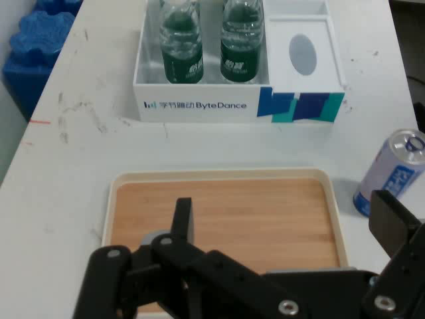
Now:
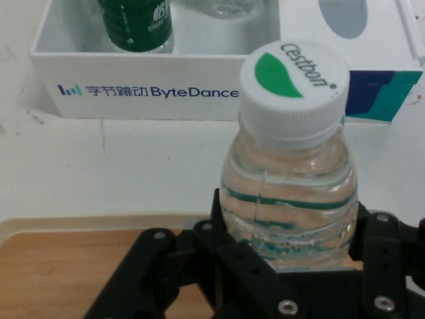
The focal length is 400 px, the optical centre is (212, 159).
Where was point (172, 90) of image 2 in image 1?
[208, 104]
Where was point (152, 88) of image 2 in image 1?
[197, 103]
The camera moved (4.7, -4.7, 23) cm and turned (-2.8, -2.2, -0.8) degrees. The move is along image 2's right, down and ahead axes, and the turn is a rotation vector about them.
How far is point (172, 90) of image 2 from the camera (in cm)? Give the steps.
In image 1: (208, 104)
Lens distortion: small
Without the rotation = (208, 104) rotated by (2.8, 2.2, 0.8) degrees = (224, 84)
Parallax in x = 224 - 172 = 52 px
Pixels from centre = 224 - 212 = 12 px
Depth = (focal length * move right - pixels from centre * move ahead) / parallax = (400 * 4.7 - 12 * 23) / 52 = (1880 - 276) / 52 = 1604 / 52 = 30.8 cm
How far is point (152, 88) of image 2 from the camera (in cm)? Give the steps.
In image 1: (197, 103)
Lens distortion: small
Without the rotation = (197, 103) rotated by (2.8, 2.2, 0.8) degrees = (213, 83)
Parallax in x = 213 - 152 = 61 px
Pixels from centre = 213 - 212 = 1 px
Depth = (focal length * move right - pixels from centre * move ahead) / parallax = (400 * 4.7 - 1 * 23) / 61 = (1880 - 23) / 61 = 1857 / 61 = 30.4 cm
